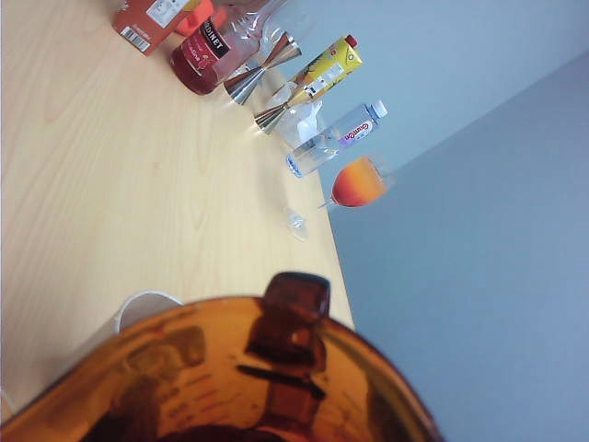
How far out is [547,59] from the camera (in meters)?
2.087

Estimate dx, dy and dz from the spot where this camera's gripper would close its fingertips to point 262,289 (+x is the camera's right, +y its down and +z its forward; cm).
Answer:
(-4.3, 6.0, 48.8)

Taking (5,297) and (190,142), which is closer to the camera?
(5,297)

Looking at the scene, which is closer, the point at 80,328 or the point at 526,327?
the point at 80,328

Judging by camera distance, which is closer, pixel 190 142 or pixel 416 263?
pixel 190 142

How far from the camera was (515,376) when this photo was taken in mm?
1507

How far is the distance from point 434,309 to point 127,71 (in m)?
1.601

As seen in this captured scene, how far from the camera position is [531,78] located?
2.156 meters

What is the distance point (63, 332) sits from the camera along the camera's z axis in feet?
1.062

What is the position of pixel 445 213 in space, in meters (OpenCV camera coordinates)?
(0.721, -0.032, 2.069)

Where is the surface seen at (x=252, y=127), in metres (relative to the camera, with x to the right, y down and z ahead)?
(-0.098, -0.191, 0.869)

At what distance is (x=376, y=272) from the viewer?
6.966 ft

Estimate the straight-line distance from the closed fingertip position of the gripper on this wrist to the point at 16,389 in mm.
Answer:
266

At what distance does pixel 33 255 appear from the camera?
0.336 metres

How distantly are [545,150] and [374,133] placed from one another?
813 mm

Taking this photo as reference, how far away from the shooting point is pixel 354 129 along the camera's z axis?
85.5 cm

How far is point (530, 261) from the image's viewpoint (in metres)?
1.691

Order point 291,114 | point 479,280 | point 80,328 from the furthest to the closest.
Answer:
point 479,280 → point 291,114 → point 80,328

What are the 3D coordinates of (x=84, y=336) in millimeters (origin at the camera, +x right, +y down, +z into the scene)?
(-172, 93, 335)

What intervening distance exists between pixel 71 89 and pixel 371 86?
5.821 ft

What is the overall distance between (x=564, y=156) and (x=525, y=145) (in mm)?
199

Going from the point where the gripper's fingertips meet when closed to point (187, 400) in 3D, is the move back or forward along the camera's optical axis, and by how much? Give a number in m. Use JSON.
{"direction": "back", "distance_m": 0.017}

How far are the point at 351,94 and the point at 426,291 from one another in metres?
1.015

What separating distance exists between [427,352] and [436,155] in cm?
110.1

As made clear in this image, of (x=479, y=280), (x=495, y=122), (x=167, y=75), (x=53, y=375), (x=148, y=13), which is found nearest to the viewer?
(x=53, y=375)

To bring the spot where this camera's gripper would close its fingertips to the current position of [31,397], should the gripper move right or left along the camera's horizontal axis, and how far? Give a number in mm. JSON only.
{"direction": "left", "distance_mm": 172}

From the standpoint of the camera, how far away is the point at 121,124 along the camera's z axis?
0.517 m
